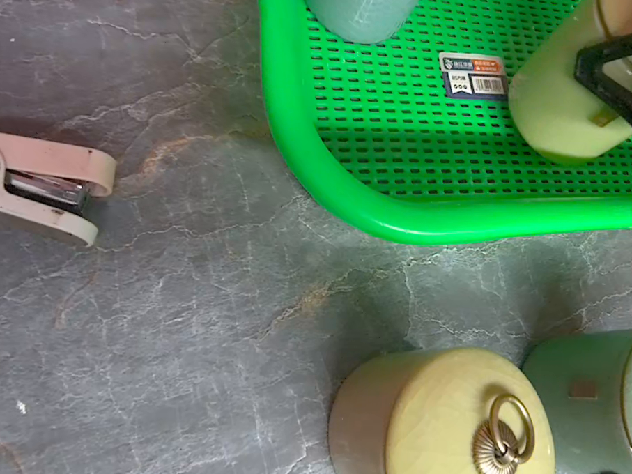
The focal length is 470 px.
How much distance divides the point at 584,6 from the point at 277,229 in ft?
0.706

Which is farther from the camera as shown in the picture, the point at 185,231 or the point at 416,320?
the point at 416,320

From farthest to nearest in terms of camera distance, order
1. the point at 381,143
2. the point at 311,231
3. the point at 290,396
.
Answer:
1. the point at 381,143
2. the point at 311,231
3. the point at 290,396

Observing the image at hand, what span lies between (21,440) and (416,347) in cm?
20.1

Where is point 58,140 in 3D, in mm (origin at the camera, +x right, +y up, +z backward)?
(-131, 47, -256)

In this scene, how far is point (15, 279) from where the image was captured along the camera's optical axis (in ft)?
0.776

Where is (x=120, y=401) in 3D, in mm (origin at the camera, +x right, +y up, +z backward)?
(-92, -74, -236)

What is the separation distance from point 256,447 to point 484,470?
12.0 centimetres

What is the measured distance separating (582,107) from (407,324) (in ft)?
0.540

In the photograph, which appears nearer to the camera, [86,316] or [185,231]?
[86,316]

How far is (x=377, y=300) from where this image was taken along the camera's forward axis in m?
0.281

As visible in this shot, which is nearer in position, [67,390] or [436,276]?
[67,390]

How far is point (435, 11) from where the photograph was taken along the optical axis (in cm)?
33.8

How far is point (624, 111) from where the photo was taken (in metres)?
0.247

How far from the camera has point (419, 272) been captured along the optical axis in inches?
11.51

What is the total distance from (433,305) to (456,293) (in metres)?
0.020

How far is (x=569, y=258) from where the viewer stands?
1.070ft

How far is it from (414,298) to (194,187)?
143 millimetres

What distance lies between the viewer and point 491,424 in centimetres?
17.4

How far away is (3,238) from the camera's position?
240mm

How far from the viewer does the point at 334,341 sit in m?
0.268

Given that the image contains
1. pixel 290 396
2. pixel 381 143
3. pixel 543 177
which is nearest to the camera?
pixel 290 396

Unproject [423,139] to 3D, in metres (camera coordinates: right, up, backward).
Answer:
(0.073, 0.061, -0.310)
